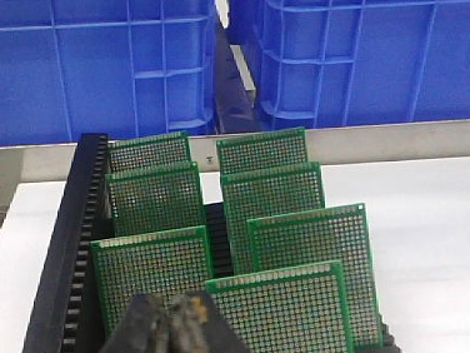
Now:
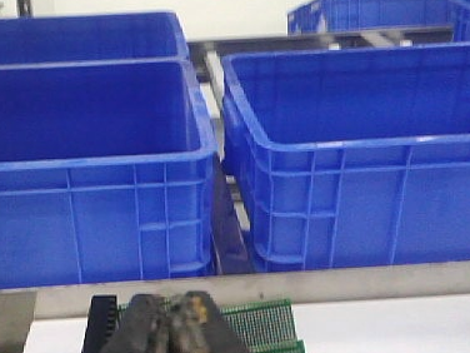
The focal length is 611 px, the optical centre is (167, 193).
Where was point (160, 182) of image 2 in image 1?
[157, 18]
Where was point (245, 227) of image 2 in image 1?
[250, 88]
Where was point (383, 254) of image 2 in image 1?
[402, 109]
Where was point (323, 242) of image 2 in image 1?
[337, 94]
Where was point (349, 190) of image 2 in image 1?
[369, 31]
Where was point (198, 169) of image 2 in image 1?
[199, 3]
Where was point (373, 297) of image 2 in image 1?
[389, 158]
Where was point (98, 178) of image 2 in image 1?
[86, 13]
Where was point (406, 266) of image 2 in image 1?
[428, 122]
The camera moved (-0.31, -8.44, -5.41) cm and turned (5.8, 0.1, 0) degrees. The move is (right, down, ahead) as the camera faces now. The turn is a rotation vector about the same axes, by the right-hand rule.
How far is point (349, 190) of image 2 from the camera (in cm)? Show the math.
In image 1: (369, 31)
Lens distortion: small
With the camera's turn undone = (369, 31) rotated by (-5.8, -0.1, 0) degrees = (364, 96)
Disparity in y = 96 - 190 = -94 px
Pixels from centre = 96 - 193 = -97 px
Depth = (focal length * move down - pixels from centre * move ahead) / disparity = (611 * (-8.44) - (-97) * (-5.41)) / (-94) = (-5156.84 - 524.77) / (-94) = -5681.61 / (-94) = 60.4 cm
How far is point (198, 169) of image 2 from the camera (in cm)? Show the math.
In image 1: (199, 3)
Lens distortion: small
With the camera's turn undone = (199, 3) rotated by (-5.8, -0.1, 0) degrees = (197, 69)
Disparity in y = 69 - 169 = -100 px
Pixels from centre = 69 - 193 = -124 px
Depth = (focal length * move down - pixels from centre * move ahead) / disparity = (611 * (-8.44) - (-124) * (-5.41)) / (-100) = (-5156.84 - 670.84) / (-100) = -5827.68 / (-100) = 58.3 cm
